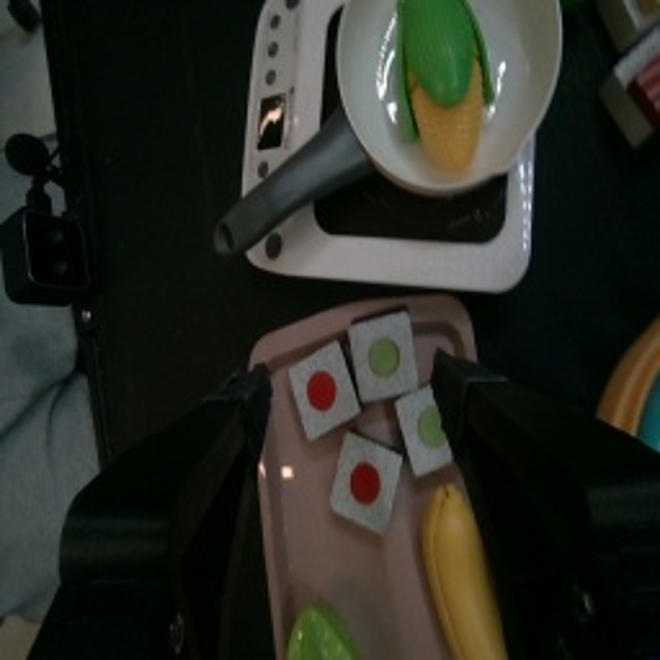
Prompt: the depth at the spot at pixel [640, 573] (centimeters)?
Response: Looking through the camera, the spot at pixel [640, 573] is about 6.8 cm away.

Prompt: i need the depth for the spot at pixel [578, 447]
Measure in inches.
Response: From where the picture was taken, the spot at pixel [578, 447] is about 3.2 in away.

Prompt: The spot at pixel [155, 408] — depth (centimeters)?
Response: The spot at pixel [155, 408] is at a depth of 30.5 cm.

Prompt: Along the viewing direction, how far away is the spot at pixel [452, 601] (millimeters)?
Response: The spot at pixel [452, 601] sits 230 mm from the camera.

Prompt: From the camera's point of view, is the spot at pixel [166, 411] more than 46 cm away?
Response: No.

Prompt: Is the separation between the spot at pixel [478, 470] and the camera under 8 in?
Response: Yes.

